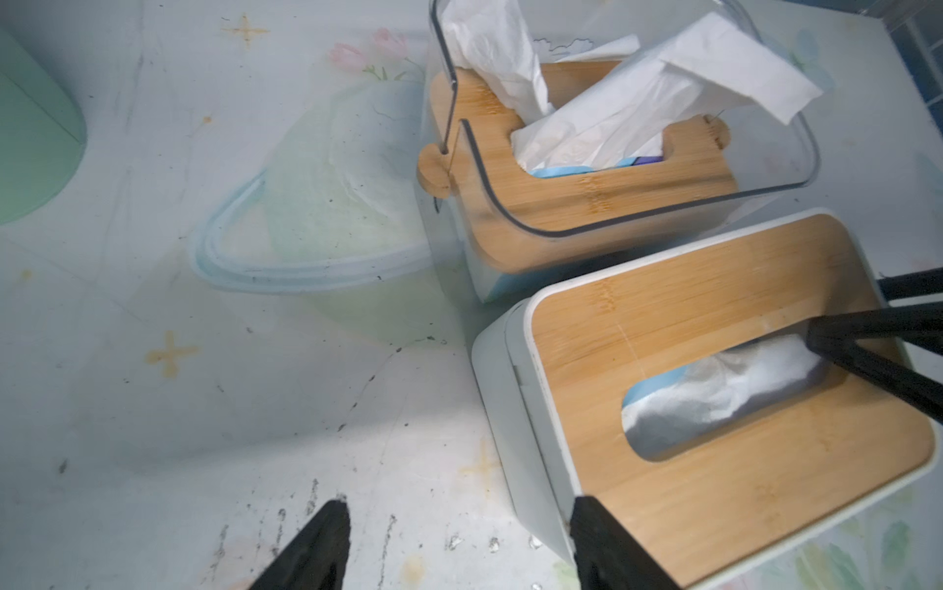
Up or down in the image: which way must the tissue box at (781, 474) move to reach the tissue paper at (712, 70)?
up
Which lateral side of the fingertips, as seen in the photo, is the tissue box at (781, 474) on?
right
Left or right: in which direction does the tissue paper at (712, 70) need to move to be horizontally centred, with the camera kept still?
left
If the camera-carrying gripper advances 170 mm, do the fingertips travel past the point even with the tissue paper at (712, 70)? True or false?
true
